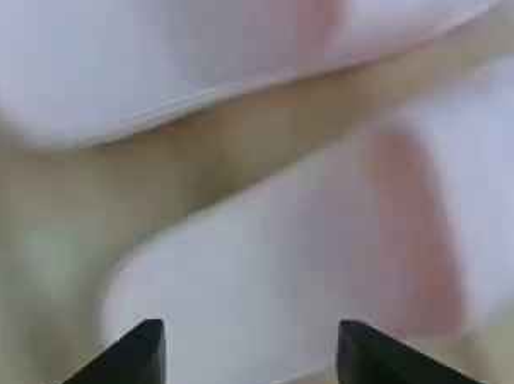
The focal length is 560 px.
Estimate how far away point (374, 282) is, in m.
0.264
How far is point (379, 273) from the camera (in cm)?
26.5
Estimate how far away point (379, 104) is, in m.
0.265
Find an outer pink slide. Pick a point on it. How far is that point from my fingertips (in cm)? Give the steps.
Where the fingertips would meet: pixel (267, 344), depth ≈ 10.9 cm
Outer pink slide: pixel (451, 202), depth ≈ 20.9 cm
Ahead = object depth − fingertip depth = 20.9 − 10.9 = 10.0 cm
Right of the fingertips ≈ 7.9 cm
Down from the fingertips ≈ -3.6 cm
Distance = √(ahead² + right² + down²) = √(10.0² + 7.9² + (-3.6)²) = 13.2 cm
